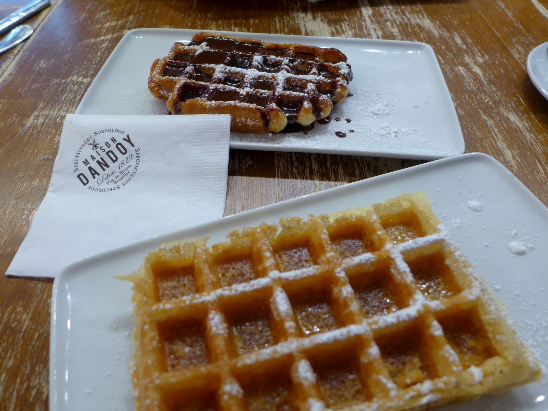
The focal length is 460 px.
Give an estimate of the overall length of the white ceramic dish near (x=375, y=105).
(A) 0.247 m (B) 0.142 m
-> A
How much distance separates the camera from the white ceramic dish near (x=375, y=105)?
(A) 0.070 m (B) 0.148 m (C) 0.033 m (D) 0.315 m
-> D
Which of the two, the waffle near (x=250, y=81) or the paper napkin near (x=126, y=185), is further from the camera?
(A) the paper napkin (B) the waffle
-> B
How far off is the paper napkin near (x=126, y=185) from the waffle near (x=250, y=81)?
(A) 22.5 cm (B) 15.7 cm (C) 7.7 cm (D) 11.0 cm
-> D
